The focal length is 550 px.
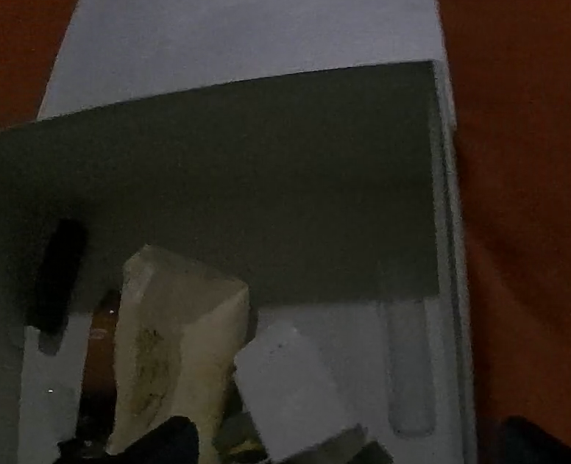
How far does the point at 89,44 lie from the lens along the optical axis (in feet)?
1.582

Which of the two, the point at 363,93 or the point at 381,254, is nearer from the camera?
the point at 363,93

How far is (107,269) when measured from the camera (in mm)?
417

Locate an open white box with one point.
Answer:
[456,315]

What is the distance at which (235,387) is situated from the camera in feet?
1.140

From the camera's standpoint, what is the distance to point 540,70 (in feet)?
1.305

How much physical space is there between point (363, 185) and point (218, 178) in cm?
10.2

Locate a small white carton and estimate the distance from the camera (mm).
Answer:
[294,395], 318 mm

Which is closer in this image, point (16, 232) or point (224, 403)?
point (224, 403)

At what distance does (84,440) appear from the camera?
0.352m

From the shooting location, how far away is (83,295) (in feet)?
1.362

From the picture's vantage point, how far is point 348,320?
35.8 centimetres

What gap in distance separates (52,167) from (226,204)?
13.4 centimetres

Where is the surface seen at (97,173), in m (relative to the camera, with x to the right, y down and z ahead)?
(-0.137, -0.045, 0.381)

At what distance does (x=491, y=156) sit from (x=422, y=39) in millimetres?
106

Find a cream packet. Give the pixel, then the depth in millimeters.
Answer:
[176,344], 335 millimeters

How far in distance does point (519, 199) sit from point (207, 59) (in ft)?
0.881

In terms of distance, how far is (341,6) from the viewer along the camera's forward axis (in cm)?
42.9

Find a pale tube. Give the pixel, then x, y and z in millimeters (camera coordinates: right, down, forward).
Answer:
(408,373), at (78, 90, 335)

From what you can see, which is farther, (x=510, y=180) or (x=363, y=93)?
(x=510, y=180)

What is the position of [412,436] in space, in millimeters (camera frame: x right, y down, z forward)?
(78, 128, 319)
